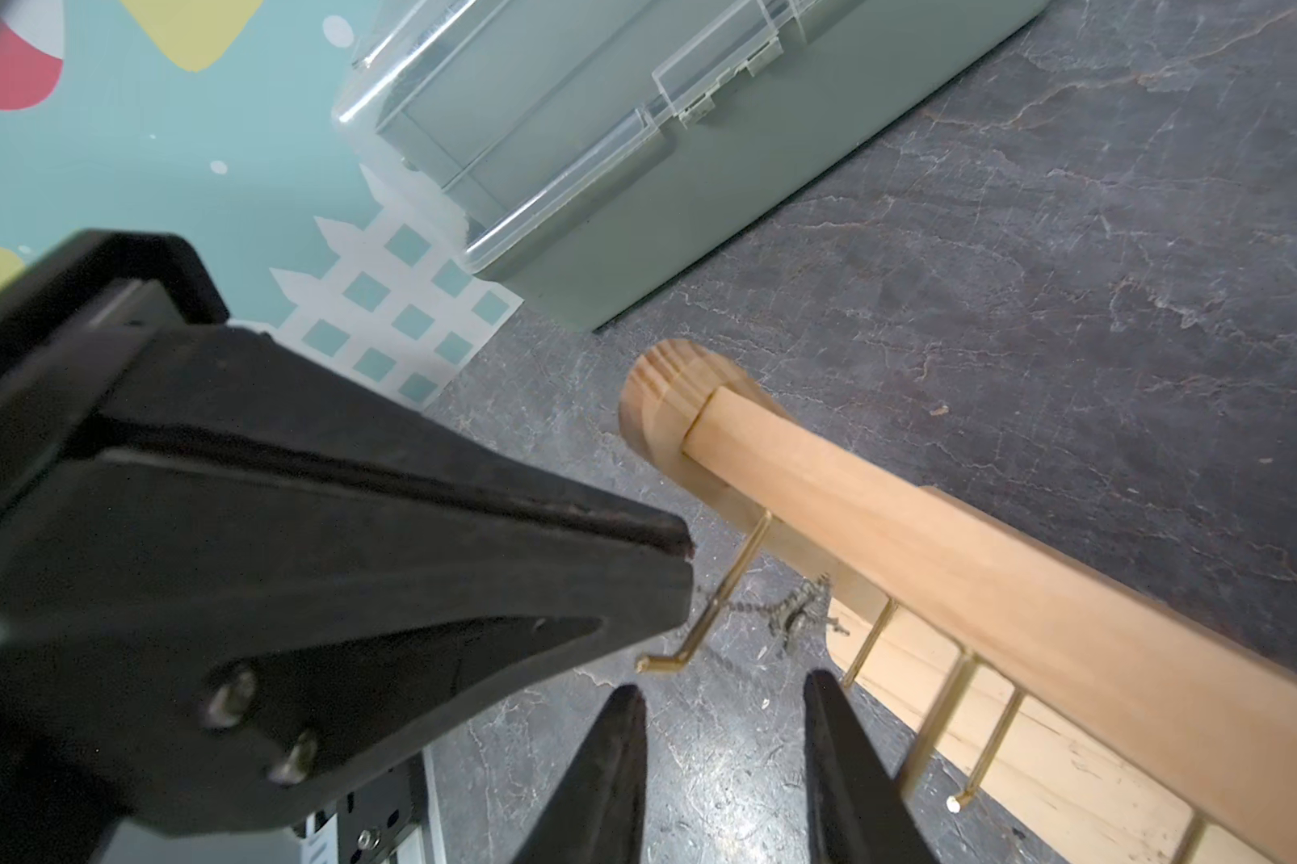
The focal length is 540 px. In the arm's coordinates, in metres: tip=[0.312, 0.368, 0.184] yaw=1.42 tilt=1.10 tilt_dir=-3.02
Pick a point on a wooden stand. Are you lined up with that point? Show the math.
Wooden stand: at (1259, 764)
Where the gripper would land if it went straight down: (924, 767)
Error right in the picture ~ 0.070 m
Error up in the picture ~ -0.006 m
Picture right, in the arm's axes = (cos(yaw), sin(yaw)) = (cos(1.42), sin(1.42)) = (0.150, 0.989)
Picture up, in the arm's axes = (-sin(yaw), cos(yaw)) = (-0.989, 0.150)
Move = error right * picture right + error up * picture up = 0.070 * (0.150, 0.989) + (-0.006) * (-0.989, 0.150) = (0.016, 0.068) m
Goal = tip + move = (0.312, 0.368) + (0.016, 0.068) = (0.328, 0.436) m
Distance to move = sqrt(0.016**2 + 0.068**2) = 0.070 m
Lined up (within 0.02 m)? 0.070 >= 0.02, so no
